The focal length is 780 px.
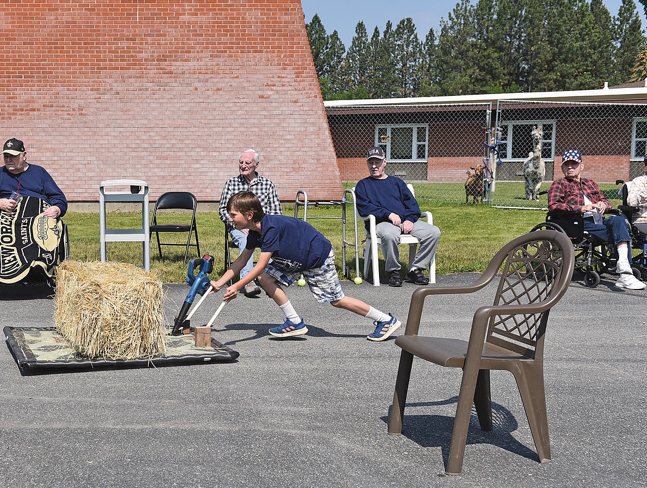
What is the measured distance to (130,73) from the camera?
18.1 metres

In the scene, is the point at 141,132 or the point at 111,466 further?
the point at 141,132

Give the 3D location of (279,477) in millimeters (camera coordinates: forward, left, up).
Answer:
(3796, 215, -1130)

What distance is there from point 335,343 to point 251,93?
12.3 meters

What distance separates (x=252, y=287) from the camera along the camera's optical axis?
918cm

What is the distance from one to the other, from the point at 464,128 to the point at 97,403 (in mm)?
31051

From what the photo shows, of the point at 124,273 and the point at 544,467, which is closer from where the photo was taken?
the point at 544,467

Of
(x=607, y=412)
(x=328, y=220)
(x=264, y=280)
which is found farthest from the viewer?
(x=328, y=220)

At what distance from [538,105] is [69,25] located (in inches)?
606

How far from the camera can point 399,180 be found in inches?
400

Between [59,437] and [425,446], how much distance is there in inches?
79.4

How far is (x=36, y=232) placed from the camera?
8.74 m

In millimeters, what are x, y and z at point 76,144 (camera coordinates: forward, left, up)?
(18177, 5744, 2322)

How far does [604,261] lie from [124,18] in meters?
12.7

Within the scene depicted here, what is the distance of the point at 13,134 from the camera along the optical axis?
1815 centimetres

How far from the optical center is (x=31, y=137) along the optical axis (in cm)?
1815

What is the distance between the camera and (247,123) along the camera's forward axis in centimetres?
1818

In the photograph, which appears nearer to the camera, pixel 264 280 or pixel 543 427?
pixel 543 427

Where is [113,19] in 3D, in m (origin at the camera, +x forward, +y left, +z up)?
(17.98, 4.85, 5.16)

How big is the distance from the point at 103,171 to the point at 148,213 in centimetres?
905

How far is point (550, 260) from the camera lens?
412cm

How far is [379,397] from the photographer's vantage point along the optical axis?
5131 mm

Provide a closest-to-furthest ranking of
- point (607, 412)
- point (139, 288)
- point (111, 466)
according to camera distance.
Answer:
point (111, 466), point (607, 412), point (139, 288)
